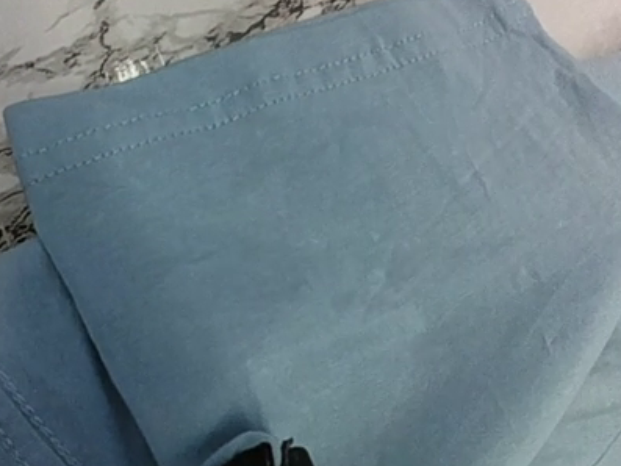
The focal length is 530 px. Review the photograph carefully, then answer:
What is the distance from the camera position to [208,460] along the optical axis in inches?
4.39

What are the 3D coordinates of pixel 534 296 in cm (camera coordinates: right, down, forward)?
(7.1, 2.1, 15.6)

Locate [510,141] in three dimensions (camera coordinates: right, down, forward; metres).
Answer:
(0.066, -0.029, 0.163)

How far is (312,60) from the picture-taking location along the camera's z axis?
0.146 meters

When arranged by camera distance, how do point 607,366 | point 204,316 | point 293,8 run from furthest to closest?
point 607,366
point 293,8
point 204,316

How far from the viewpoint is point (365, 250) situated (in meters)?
0.143

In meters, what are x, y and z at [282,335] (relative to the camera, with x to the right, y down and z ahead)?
(-0.007, 0.026, 0.131)

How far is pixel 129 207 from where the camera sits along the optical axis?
0.410 ft

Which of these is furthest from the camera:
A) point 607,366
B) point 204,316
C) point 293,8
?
point 607,366

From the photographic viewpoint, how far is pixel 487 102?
0.533 ft

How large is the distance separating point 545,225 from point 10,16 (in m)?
0.175

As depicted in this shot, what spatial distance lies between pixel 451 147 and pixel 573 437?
11.3 centimetres

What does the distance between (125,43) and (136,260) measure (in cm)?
6.0

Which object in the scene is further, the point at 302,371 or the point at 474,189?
the point at 474,189

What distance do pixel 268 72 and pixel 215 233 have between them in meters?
0.048

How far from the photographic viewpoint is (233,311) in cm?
12.8

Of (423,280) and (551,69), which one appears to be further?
(551,69)

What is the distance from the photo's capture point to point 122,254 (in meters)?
0.122

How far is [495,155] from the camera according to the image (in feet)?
0.527

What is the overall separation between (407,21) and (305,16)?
3.4 cm

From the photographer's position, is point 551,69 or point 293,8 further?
point 551,69

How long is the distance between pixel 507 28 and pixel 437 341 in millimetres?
110

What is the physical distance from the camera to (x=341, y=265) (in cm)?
14.0
